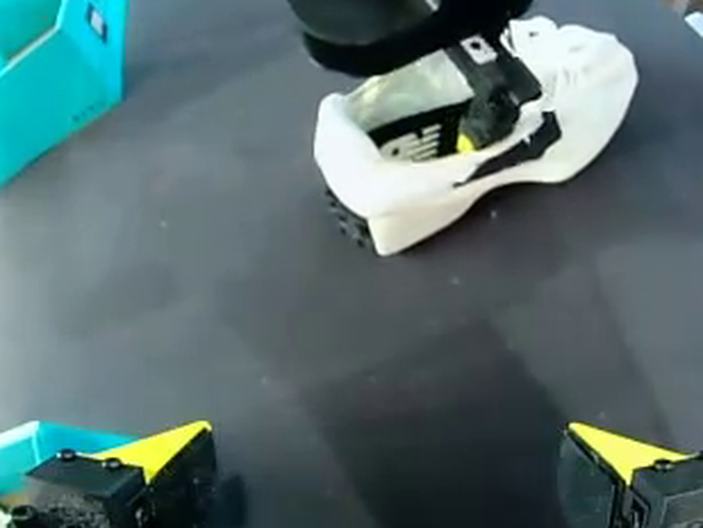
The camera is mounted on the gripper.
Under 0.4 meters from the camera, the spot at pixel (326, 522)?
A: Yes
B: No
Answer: A
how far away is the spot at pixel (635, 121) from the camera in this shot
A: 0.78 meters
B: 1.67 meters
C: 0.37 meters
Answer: C
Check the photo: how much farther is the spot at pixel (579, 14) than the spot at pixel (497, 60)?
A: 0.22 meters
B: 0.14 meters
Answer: A
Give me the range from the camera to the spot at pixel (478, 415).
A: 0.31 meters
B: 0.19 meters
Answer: A
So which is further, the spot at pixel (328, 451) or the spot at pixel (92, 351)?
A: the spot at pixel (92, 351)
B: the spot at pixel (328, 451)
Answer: A
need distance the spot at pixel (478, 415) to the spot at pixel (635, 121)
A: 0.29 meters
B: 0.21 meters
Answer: A
